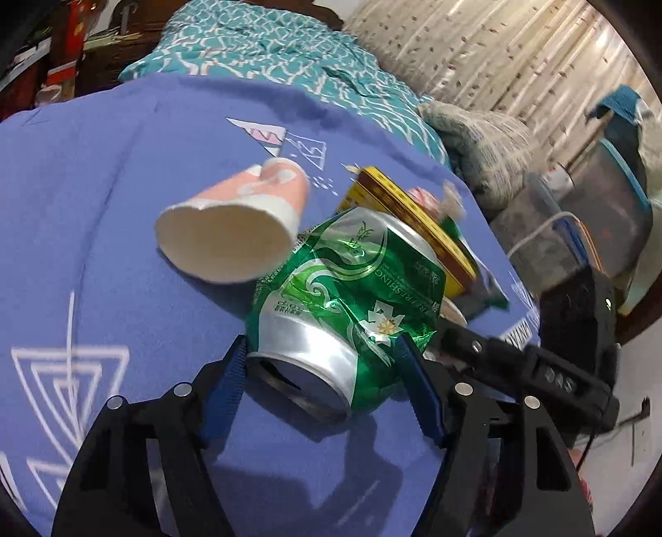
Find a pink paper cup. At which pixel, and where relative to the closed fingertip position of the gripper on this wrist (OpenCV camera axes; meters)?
[236,231], offset (-0.041, -0.056, -0.018)

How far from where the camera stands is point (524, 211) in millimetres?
542

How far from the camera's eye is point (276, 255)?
0.12 meters

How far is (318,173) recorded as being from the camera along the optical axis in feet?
0.89

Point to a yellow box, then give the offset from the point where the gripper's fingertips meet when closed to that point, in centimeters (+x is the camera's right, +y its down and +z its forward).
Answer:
(418,223), offset (7.1, -7.6, 4.9)

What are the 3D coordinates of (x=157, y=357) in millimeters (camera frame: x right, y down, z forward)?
(-86, 41, 106)

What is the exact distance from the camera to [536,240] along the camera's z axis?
1.714 feet

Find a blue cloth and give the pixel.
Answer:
(83, 215)

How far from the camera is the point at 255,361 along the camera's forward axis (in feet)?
0.35

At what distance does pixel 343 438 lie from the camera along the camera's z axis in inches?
4.96

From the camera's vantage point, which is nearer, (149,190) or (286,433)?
(286,433)

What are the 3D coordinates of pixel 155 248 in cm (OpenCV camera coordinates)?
(-10.8, -1.9, 13.5)

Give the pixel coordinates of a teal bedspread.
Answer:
(281, 54)

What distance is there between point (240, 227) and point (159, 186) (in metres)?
0.12

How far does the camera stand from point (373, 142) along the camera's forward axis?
0.41 metres

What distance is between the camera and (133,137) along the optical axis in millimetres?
173

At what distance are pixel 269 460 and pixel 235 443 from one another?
0.02 m

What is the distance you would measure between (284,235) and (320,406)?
84mm

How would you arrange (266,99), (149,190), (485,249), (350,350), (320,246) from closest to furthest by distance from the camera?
1. (350,350)
2. (320,246)
3. (149,190)
4. (266,99)
5. (485,249)

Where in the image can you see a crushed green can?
[348,306]

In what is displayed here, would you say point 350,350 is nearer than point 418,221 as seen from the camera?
Yes

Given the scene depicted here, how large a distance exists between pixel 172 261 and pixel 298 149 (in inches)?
8.94
